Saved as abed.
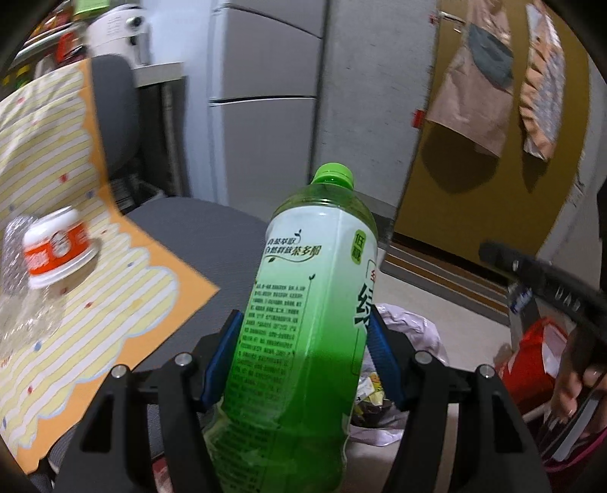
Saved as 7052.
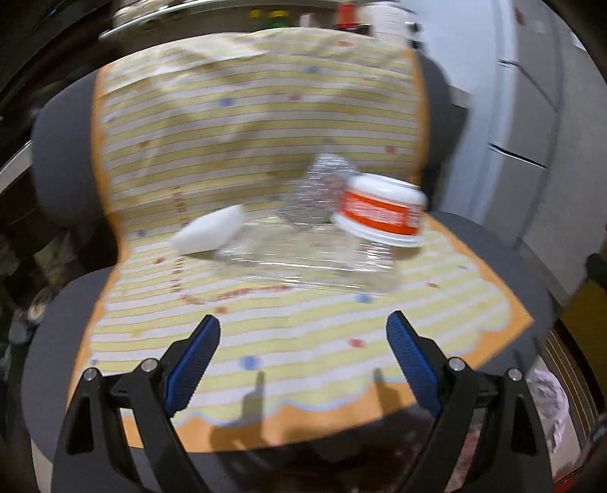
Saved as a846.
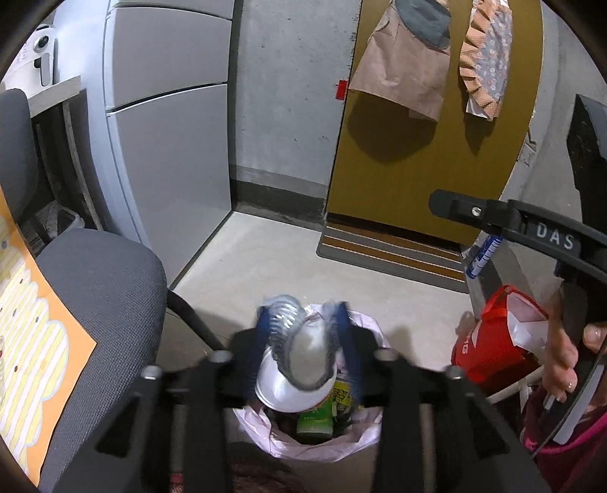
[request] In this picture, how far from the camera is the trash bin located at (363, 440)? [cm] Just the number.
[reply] 25.8
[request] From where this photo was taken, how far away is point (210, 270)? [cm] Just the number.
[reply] 82.1
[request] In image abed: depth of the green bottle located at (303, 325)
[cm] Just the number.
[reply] 8.5
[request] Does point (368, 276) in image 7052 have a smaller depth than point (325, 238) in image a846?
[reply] yes
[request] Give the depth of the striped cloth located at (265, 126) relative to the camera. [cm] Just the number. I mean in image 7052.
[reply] 29.9
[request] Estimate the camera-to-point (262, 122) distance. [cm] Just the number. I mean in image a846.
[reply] 83.6
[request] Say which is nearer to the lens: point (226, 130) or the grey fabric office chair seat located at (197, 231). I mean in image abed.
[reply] grey fabric office chair seat located at (197, 231)
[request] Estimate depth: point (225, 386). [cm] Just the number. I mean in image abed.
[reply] 8.2
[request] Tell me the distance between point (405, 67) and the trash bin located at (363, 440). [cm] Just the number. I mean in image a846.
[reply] 83.0
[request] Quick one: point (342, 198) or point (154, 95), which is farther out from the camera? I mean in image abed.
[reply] point (154, 95)
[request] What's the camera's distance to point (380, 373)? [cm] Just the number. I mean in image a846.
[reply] 7.1
